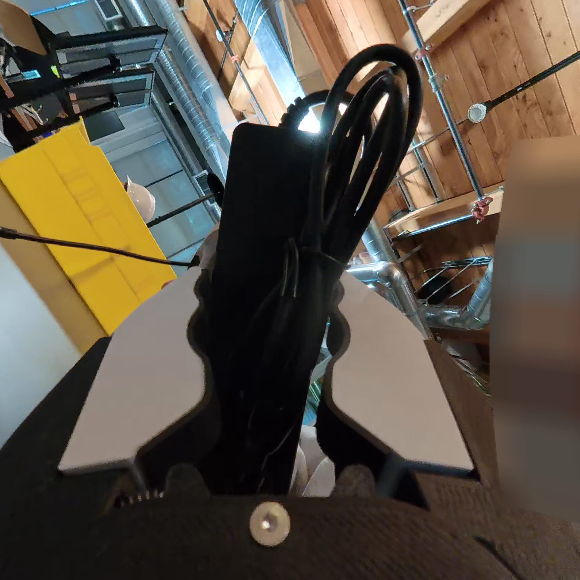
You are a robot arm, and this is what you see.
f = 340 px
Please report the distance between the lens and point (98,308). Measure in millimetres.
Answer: 381 mm, roughly.
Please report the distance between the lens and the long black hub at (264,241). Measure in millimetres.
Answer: 115 mm, roughly.
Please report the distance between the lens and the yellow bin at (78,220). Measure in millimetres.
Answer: 363 mm, roughly.
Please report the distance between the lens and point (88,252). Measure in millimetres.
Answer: 371 mm, roughly.
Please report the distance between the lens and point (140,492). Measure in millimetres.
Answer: 62 mm, roughly.
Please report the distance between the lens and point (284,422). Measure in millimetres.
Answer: 121 mm, roughly.
